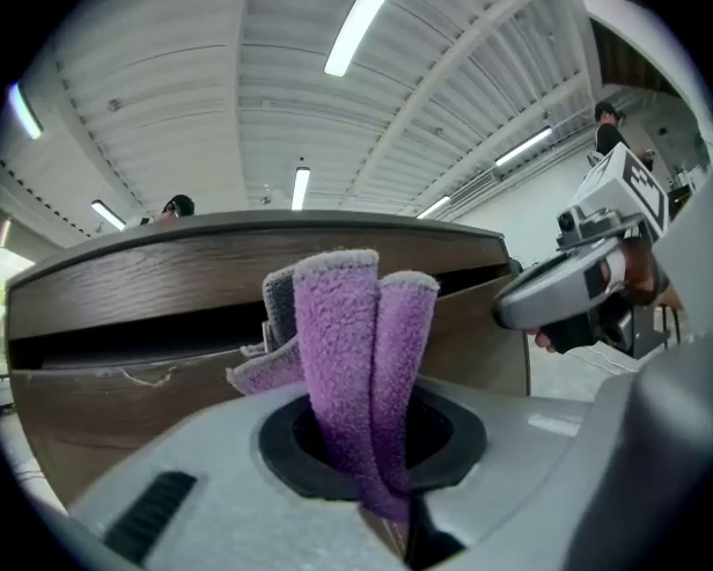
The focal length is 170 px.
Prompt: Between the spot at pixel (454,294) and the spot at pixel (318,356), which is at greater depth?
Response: The spot at pixel (454,294).

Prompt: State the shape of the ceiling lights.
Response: Long, narrow rectangles.

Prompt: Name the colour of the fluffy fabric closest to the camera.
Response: The fluffy fabric is purple.

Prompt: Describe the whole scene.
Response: A gripper holds folded fabric in front of a wooden piece of furniture with a dark open gap in its front. Another hand-held device is on the right, and people are partly visible in the background. The room has a white ceiling with long bright lights.

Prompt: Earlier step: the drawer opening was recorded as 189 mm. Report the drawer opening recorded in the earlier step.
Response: The drawer opening was recorded as 189 mm.

